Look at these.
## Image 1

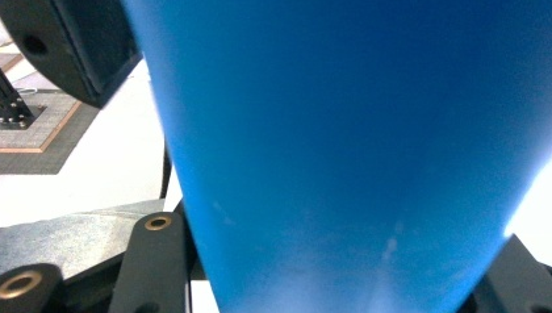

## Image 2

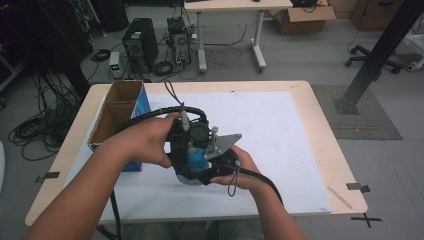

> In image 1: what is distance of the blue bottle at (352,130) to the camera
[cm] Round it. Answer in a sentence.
That's 4 cm.
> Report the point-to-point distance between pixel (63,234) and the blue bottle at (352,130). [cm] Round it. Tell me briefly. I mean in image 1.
Straight line: 39 cm.
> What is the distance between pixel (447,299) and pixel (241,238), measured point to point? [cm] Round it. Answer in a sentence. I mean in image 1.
That's roughly 5 cm.
